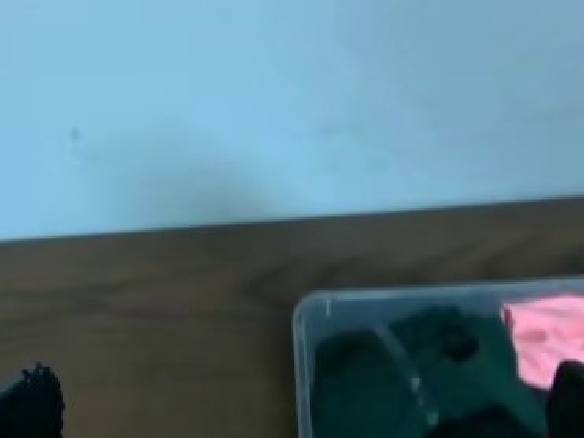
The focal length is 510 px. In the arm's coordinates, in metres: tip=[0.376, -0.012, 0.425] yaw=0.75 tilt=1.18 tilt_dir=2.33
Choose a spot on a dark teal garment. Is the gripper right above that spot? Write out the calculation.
Dark teal garment: pixel (410, 374)
Going straight down, the gripper lands: below the picture
Error right in the picture ≈ 0.093 m
Error up in the picture ≈ 0.138 m
Picture right, in the arm's axes = (cos(yaw), sin(yaw)) = (cos(0.75), sin(0.75)) = (0.732, 0.682)
Picture up, in the arm's axes = (-sin(yaw), cos(yaw)) = (-0.682, 0.732)
Move = error right × picture right + error up × picture up = 0.093 × (0.732, 0.682) + 0.138 × (-0.682, 0.732) = (-0.026, 0.164) m
Target = tip + move = (0.376, -0.012) + (-0.026, 0.164) = (0.350, 0.152) m
Length of the move = √((-0.026)² + 0.164²) = 0.166 m
Lined up (within 0.02 m)? 0.166 ≥ 0.02, so no
